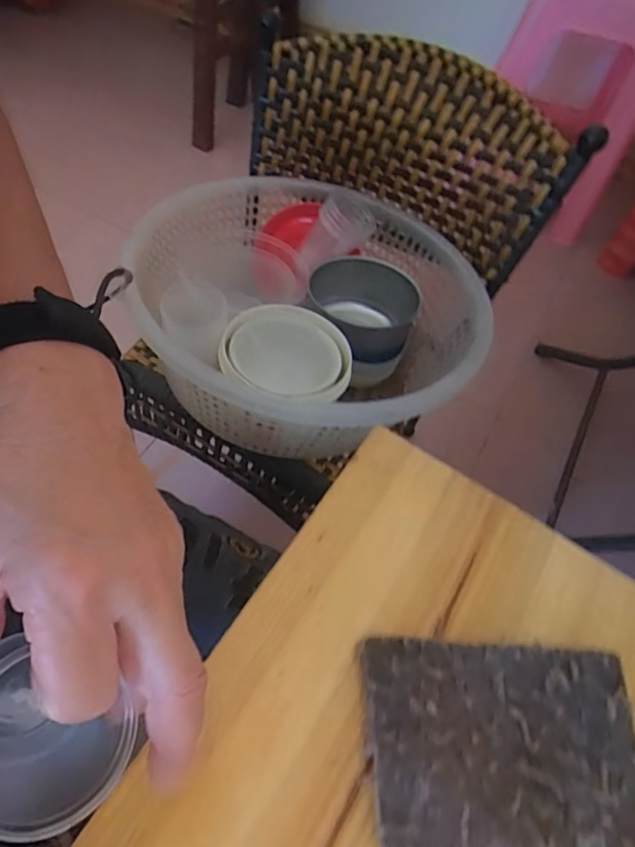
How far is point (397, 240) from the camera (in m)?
0.508
